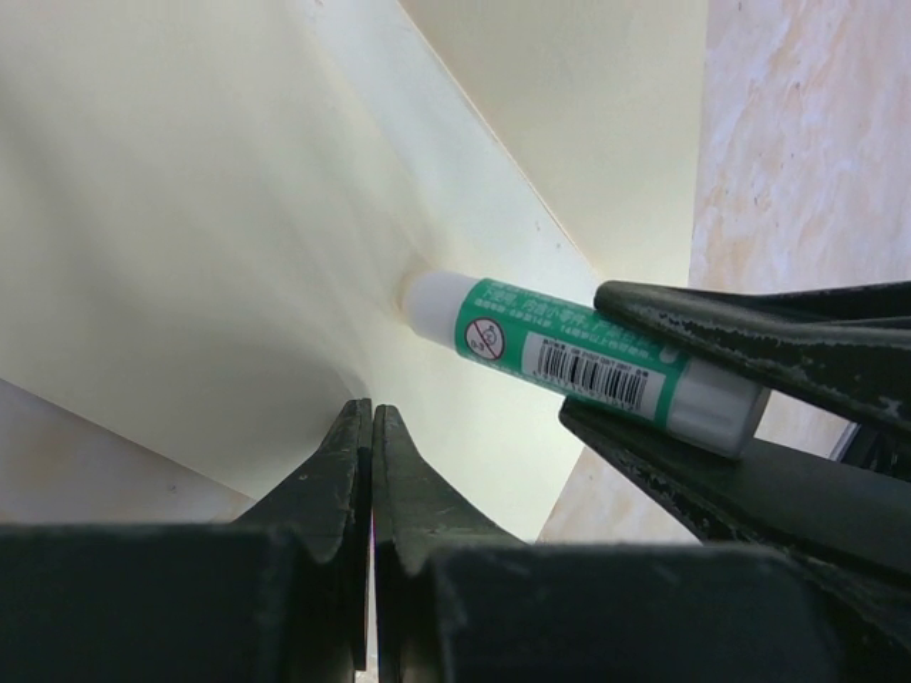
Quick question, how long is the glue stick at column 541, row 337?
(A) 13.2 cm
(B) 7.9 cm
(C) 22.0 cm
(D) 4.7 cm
B

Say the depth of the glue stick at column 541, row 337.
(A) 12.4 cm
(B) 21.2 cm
A

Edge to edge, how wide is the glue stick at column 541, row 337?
1.7 cm

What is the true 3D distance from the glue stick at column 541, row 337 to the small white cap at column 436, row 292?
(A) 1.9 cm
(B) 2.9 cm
B

